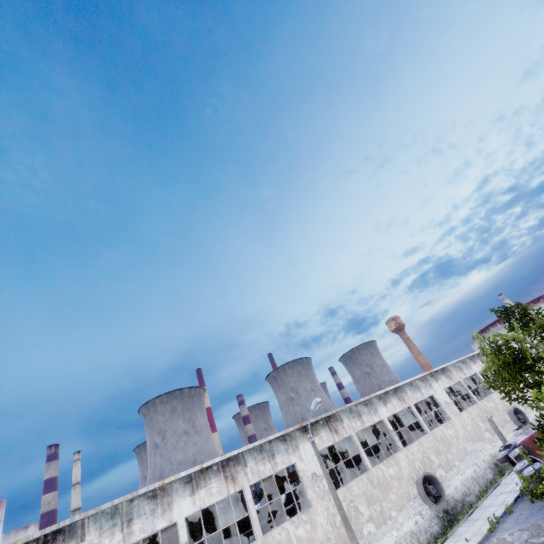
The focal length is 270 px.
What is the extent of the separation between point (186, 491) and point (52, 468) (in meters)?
92.7

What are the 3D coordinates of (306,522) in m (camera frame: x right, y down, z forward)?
(2.20, 16.00, 17.39)

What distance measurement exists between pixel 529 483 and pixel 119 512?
18434mm

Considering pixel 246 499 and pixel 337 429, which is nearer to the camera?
pixel 246 499

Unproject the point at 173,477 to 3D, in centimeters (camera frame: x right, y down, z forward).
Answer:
(-583, 1219, 1616)

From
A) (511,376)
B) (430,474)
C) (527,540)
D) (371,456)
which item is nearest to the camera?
(511,376)

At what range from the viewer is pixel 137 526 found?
14.6 metres

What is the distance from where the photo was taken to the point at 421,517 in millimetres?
20125

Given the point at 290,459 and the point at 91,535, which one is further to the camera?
the point at 290,459

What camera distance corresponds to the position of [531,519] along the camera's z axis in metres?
16.7

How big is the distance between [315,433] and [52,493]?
9384 cm

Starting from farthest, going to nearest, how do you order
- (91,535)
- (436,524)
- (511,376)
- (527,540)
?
(436,524) → (527,540) → (91,535) → (511,376)

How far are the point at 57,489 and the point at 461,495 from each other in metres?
100

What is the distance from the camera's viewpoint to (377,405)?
82.9 ft

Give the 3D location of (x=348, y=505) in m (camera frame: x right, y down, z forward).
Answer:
(5.35, 16.22, 18.91)

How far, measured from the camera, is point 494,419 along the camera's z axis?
29.6m

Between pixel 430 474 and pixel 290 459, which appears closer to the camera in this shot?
pixel 290 459

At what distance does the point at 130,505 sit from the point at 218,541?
20.6 meters

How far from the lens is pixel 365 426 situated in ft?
76.8

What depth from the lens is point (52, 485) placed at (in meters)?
74.2

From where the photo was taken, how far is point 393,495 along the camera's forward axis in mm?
20438

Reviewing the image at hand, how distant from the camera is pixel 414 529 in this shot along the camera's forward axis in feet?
63.7

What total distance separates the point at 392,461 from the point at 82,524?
2134 cm
